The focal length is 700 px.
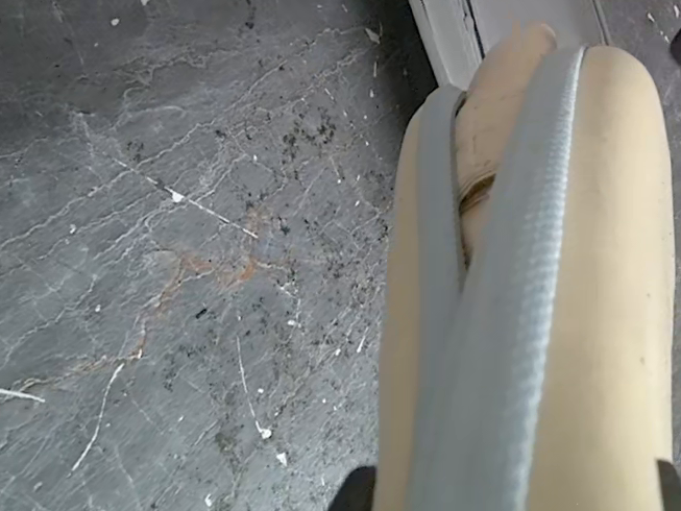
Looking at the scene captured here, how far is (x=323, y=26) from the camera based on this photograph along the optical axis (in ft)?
1.128

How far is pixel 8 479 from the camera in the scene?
0.873 feet

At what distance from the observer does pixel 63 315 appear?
0.909 feet

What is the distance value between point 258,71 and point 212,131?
0.114ft

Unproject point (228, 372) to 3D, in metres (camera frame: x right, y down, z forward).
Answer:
(-0.039, 0.040, 0.304)

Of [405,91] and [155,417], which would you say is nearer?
[155,417]

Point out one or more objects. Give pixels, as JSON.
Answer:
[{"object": "cream umbrella", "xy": [491, 125]}]

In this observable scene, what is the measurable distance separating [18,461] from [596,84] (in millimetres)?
231

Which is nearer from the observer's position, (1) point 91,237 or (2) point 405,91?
(1) point 91,237

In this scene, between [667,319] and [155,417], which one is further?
[155,417]

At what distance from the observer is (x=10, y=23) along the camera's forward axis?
275mm

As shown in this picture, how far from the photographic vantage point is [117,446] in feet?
0.927

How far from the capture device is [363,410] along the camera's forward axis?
1.097ft

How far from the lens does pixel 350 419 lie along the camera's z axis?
33.0 cm

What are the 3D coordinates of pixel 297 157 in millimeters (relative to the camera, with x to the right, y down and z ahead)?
(-17, -43, 330)

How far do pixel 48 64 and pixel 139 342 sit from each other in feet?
0.330

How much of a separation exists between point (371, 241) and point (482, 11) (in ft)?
0.503

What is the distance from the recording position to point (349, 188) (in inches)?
13.48
